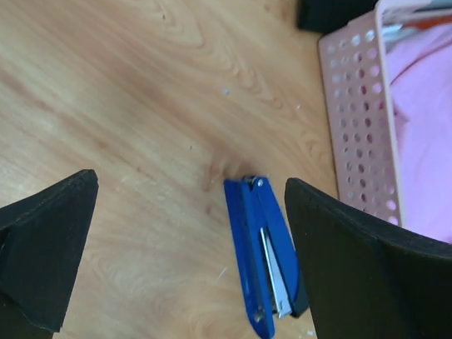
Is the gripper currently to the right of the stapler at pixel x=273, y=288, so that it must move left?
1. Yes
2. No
2
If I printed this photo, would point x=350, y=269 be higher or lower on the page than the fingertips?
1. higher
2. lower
2
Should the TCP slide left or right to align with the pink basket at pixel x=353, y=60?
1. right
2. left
1
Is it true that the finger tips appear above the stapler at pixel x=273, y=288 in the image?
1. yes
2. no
1
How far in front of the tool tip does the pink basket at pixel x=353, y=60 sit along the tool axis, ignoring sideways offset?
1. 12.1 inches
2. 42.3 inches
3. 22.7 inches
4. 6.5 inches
4
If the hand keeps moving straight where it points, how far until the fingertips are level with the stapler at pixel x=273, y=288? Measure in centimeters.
0.9 centimeters
